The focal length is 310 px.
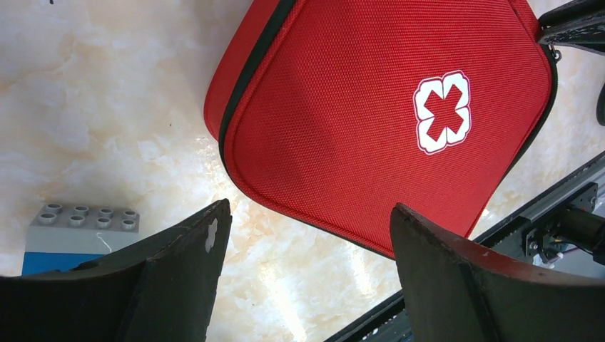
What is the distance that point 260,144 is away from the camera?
16.9 cm

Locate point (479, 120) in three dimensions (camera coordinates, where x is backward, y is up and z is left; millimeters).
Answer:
(-234, 38, -131)

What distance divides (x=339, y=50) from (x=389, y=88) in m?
0.040

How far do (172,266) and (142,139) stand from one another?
18.0cm

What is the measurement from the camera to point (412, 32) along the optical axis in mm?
187

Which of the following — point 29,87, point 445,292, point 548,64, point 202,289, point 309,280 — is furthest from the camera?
point 309,280

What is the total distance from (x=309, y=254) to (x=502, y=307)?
29.1 cm

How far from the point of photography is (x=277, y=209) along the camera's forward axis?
0.186 meters

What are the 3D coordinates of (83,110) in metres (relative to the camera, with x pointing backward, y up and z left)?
(-0.214, 0.043, 0.157)

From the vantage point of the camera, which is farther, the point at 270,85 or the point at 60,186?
the point at 60,186

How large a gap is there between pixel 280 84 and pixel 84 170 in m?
0.168

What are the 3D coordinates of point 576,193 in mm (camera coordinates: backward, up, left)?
(-560, -41, -495)

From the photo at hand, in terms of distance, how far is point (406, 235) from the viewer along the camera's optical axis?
0.123 metres

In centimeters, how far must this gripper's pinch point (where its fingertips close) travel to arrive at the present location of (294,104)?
6.1

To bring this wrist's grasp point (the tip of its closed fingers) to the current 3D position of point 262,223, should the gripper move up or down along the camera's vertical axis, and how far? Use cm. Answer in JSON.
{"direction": "down", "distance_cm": 3.3}

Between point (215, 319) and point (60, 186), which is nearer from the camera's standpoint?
point (60, 186)

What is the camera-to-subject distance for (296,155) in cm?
17.9

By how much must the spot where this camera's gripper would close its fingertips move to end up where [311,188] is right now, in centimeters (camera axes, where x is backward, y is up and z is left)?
(-4.0, 0.9, -0.2)

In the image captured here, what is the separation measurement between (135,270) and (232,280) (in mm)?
260

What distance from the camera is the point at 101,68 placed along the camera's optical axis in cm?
21.0

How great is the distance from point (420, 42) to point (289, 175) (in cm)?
11.7

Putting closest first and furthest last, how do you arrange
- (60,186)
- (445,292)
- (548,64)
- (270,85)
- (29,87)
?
(445,292)
(270,85)
(29,87)
(60,186)
(548,64)

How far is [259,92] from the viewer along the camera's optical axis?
0.535ft

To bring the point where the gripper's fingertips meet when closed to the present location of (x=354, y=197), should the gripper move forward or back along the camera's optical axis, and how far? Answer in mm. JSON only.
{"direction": "forward", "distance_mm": 56}

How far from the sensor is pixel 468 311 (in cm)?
7.5

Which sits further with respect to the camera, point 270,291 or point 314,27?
point 270,291

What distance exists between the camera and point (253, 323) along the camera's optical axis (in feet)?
1.124
